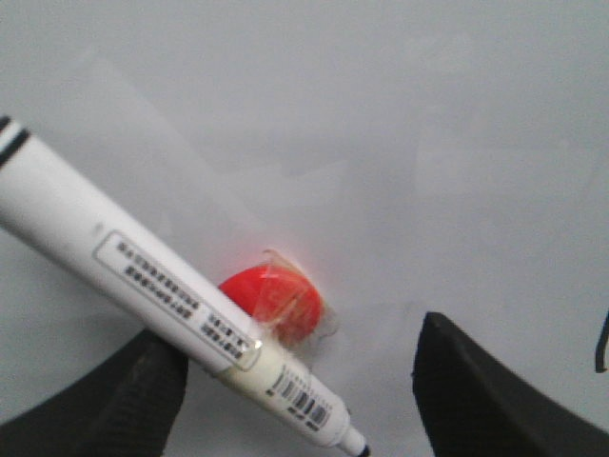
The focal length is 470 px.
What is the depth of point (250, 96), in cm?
10.5
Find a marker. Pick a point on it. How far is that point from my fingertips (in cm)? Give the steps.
Where the fingertips would meet: at (303, 342), depth ≈ 11.6 cm
Marker: at (51, 208), depth ≈ 7.4 cm
Ahead = object depth - fingertip depth = 7.4 - 11.6 = -4.2 cm
Right of the fingertips ≈ -3.9 cm
Down from the fingertips ≈ -3.3 cm
Total distance = √(ahead² + right² + down²) = √((-4.2)² + (-3.9)² + (-3.3)²) = 6.6 cm
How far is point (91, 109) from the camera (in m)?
0.103
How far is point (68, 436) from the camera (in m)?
0.064
